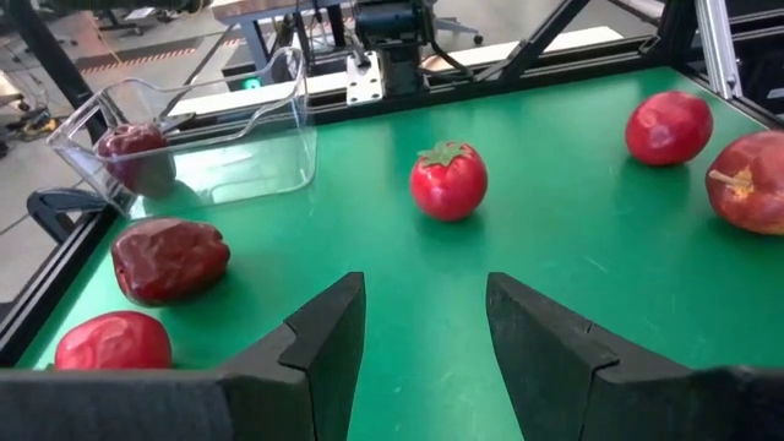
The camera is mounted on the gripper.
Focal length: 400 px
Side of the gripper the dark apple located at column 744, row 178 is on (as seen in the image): right
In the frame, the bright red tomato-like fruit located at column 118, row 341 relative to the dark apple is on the left.
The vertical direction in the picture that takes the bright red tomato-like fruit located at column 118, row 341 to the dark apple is up.
